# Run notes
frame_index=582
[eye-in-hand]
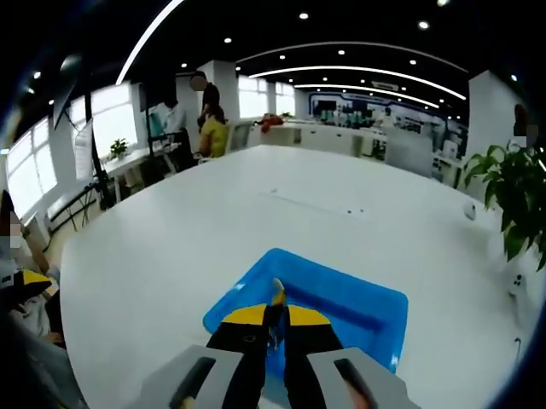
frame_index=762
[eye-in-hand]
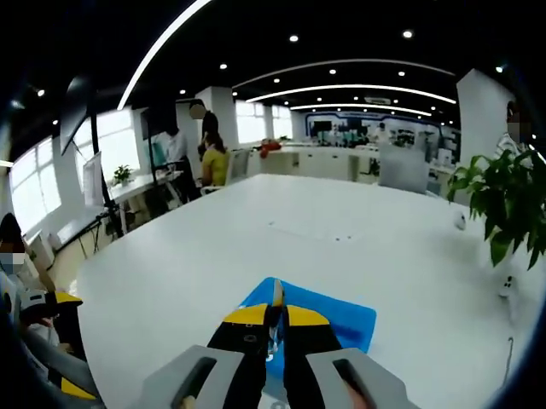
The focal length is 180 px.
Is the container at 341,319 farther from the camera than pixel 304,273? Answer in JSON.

{"value": false}

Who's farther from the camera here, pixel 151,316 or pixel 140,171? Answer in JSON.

{"value": "pixel 140,171"}

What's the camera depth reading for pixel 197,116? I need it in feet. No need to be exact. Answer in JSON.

{"value_ft": 6}

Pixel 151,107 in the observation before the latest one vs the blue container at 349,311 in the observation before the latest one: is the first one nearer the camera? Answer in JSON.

{"value": false}

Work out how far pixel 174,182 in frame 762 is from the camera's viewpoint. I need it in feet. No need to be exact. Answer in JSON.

{"value_ft": 7}

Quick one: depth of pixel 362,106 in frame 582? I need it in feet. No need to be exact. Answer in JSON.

{"value_ft": 13}

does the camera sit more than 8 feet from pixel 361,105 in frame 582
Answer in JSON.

{"value": true}

